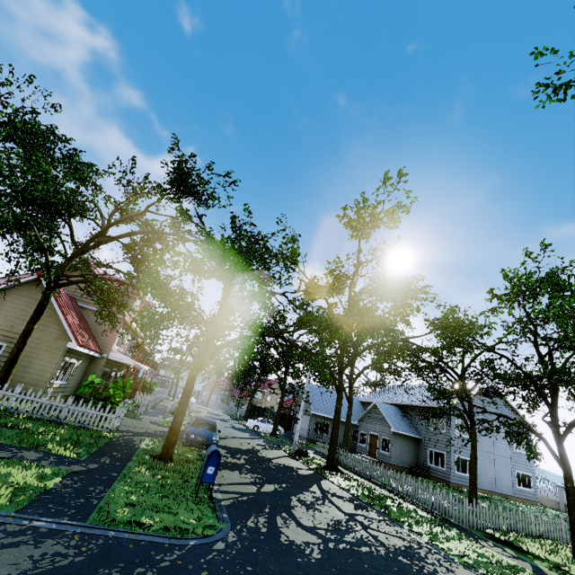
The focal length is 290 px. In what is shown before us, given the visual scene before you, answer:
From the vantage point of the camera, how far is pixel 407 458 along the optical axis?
1080 inches

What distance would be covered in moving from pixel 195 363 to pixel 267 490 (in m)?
5.58

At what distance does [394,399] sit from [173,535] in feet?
106

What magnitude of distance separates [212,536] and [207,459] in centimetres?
236

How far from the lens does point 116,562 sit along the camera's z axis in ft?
15.3

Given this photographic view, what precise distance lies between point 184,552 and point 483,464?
2992 cm

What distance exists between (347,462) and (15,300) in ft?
78.9

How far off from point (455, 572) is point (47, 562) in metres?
9.38

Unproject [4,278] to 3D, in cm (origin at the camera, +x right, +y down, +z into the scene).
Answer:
(-1992, -60, 2020)

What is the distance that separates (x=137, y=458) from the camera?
1040cm

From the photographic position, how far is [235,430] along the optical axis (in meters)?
28.9

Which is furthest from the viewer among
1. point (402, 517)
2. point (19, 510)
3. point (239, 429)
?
point (239, 429)

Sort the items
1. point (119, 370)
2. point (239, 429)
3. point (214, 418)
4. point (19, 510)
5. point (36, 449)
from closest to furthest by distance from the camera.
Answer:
point (19, 510)
point (36, 449)
point (119, 370)
point (239, 429)
point (214, 418)

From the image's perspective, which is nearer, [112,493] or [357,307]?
[112,493]

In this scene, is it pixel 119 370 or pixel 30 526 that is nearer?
pixel 30 526

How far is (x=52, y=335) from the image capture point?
16219 mm

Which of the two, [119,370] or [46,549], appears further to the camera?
[119,370]

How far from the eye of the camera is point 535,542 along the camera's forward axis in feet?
40.8

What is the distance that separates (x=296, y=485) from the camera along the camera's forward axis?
12773mm

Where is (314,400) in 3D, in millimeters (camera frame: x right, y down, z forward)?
(3270, 13910, 35469)

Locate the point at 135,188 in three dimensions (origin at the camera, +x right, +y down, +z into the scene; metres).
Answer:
(-8.06, -5.26, 15.22)

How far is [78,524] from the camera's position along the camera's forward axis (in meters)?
5.45

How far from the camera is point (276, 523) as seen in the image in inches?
313
